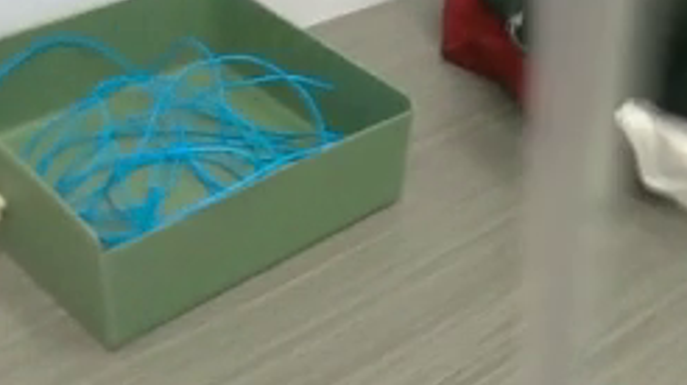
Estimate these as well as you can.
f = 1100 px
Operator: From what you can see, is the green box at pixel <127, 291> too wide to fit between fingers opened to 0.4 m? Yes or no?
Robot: No
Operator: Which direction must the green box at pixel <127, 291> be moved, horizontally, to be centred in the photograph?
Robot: Right
